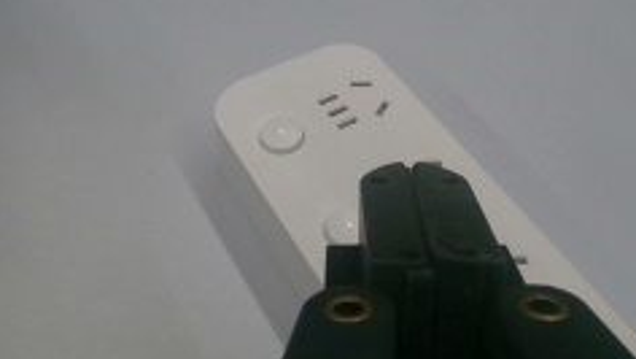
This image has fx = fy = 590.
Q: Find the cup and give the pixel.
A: cup not found
Q: i need the depth for the strip seen at (313,128)
Answer in centimetres. Number only.
A: 20.1
Q: Say the depth of the spot at pixel (596,192). Answer in centimetres. Number only.
A: 22.6
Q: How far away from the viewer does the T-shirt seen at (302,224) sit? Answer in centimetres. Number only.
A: not in view
Q: Need depth of the spot at pixel (287,201) from the camera. Answer in centimetres. Number only.
A: 18.5
